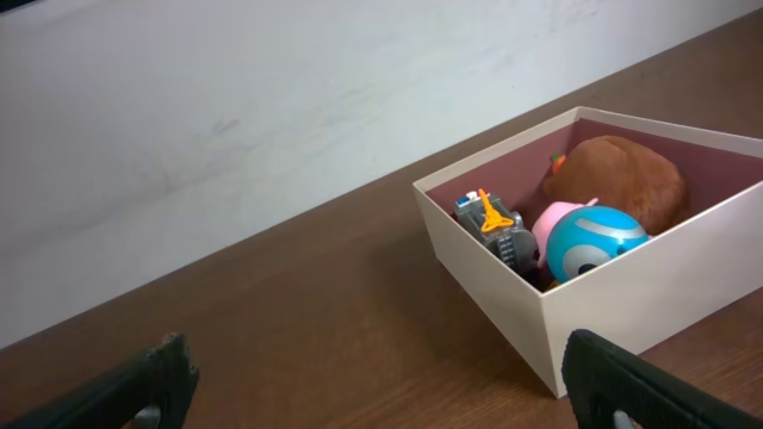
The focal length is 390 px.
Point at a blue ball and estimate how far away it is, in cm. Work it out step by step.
Location: (597, 231)
Edges: (547, 257), (630, 216)
Span in pixels = √((630 − 547)² + (257 − 216)²) = 93 px
Actual span ≈ 5.7 cm
Depth = focal length × actual span ÷ span in pixels = 390 × 5.7 ÷ 93 = 23.9 cm
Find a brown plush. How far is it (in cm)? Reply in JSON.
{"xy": [615, 172], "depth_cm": 30.1}
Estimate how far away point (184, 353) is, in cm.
9.1
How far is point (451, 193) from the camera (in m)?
0.38
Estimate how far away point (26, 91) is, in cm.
47.8
